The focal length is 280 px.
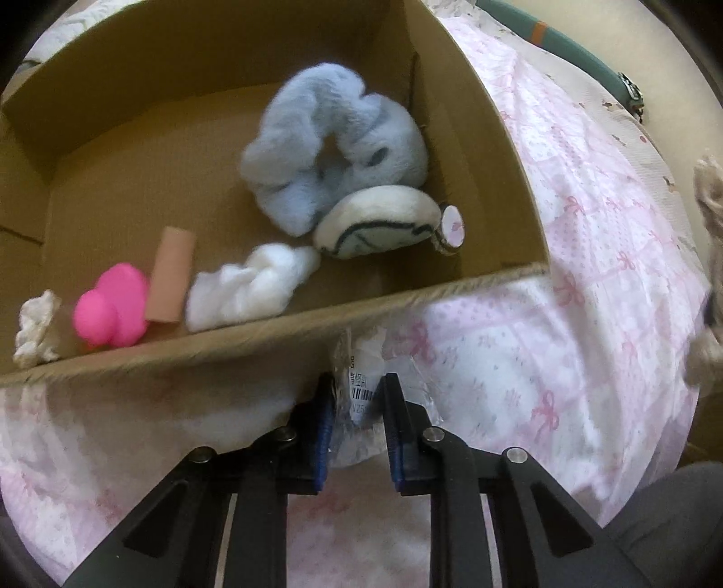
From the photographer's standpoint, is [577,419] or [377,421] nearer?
[377,421]

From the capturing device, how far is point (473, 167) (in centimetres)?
9.0

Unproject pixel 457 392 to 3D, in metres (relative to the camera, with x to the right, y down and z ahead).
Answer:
(0.049, 0.041, 0.126)

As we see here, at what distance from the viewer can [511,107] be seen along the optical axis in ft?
0.744

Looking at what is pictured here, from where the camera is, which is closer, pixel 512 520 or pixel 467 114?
pixel 512 520

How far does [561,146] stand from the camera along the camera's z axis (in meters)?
0.227

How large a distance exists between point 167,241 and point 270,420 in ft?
0.345

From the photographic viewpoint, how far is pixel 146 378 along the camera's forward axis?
0.107 metres

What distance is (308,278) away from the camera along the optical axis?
0.142 meters

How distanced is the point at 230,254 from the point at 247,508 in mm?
124

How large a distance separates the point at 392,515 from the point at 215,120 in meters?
0.256

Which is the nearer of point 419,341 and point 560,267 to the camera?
point 419,341

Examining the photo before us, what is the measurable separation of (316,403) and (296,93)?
122 millimetres

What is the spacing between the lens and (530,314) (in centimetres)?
15.5

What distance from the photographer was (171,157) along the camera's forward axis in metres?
0.133

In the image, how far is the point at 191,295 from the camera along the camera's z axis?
12.8 centimetres

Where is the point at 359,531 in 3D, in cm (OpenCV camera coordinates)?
(0.1, 10.6, 10.1)

